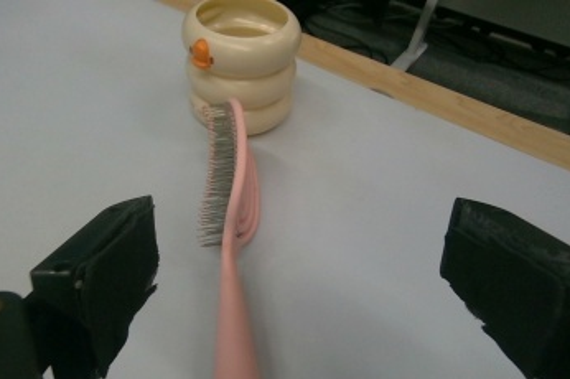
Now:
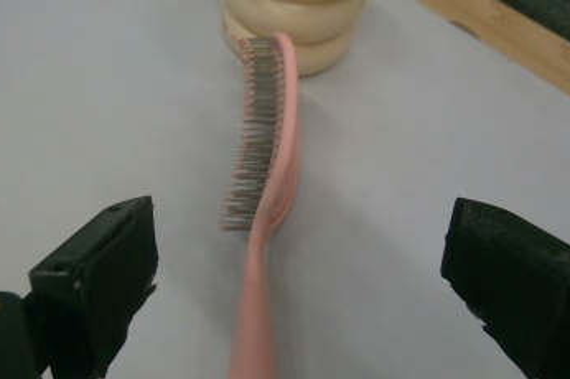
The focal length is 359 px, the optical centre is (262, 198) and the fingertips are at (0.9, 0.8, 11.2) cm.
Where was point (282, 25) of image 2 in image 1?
[233, 94]
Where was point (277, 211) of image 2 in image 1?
[244, 228]
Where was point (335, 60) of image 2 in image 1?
[280, 120]
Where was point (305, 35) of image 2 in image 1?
[252, 102]
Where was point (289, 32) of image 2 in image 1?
[238, 97]
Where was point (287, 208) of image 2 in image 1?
[253, 228]
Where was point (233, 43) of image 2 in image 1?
[199, 115]
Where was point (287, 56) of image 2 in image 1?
[236, 112]
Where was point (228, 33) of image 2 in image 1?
[194, 109]
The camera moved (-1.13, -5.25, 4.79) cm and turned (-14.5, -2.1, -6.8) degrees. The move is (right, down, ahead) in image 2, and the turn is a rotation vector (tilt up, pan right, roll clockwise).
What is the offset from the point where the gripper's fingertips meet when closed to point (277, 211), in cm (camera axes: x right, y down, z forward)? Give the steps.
Same point in image 1: (244, 228)
Lens distortion: small
Corrected for the turn = (244, 228) rotated by (14.5, 2.1, 6.8) degrees = (259, 135)
Parallax in y = 135 − 211 = -76 px
Pixels from centre = 135 − 198 = -63 px
Depth = (focal length × move down − pixels from centre × move ahead) / parallax = (359 × (-5.25) − (-63) × 4.79) / (-76) = (-1884.75 − (-301.77)) / (-76) = -1582.98 / (-76) = 20.8 cm
Right of the camera = (x − centre x) × depth / focal length = (277 − 262) × 20.8 / 359 = 0.9 cm
Down from the camera = (y − centre y) × depth / focal length = (211 − 198) × 20.8 / 359 = 0.8 cm
Offset = (right, down, depth) − fingertips = (0.9, 0.8, 20.8) − (0.9, 0.8, 11.2) = (0.0, 0.0, 9.6) cm
Is that point where the fingertips would close? no
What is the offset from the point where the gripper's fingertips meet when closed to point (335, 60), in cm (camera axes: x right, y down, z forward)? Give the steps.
Same point in image 1: (280, 120)
Lens distortion: small
Corrected for the turn = (280, 120) rotated by (14.5, 2.1, 6.8) degrees = (311, 21)
Parallax in y = 21 − 60 = -39 px
Pixels from centre = 21 − 198 = -177 px
Depth = (focal length × move down − pixels from centre × move ahead) / parallax = (359 × (-5.25) − (-177) × 4.79) / (-39) = (-1884.75 − (-847.83)) / (-39) = -1036.92 / (-39) = 26.6 cm
Right of the camera ≈ 5.4 cm
Down from the camera ≈ -10.4 cm
Offset = (right, down, depth) − fingertips = (5.4, -10.4, 26.6) − (0.9, 0.8, 11.2) = (4.5, -11.2, 15.4) cm
Is that point where the fingertips would close? no
